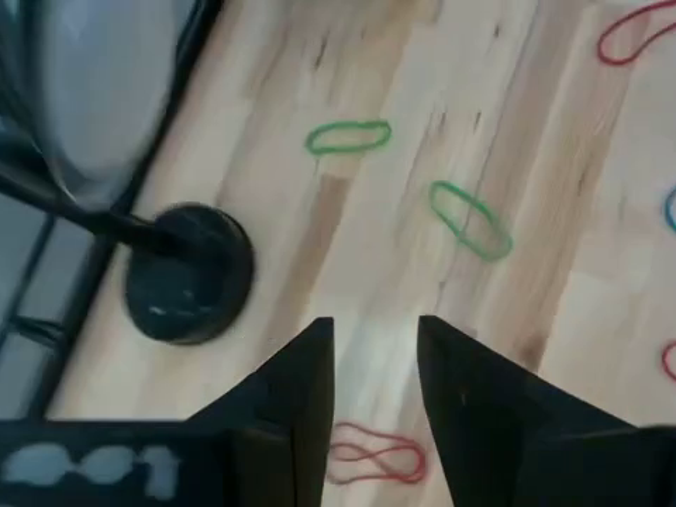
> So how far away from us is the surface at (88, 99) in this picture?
approx. 15.9 centimetres
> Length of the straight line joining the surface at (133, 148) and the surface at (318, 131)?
approx. 22.5 centimetres
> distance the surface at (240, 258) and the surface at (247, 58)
approx. 21.7 centimetres
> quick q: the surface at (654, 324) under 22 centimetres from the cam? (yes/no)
no
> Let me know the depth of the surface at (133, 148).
approx. 20.4 centimetres
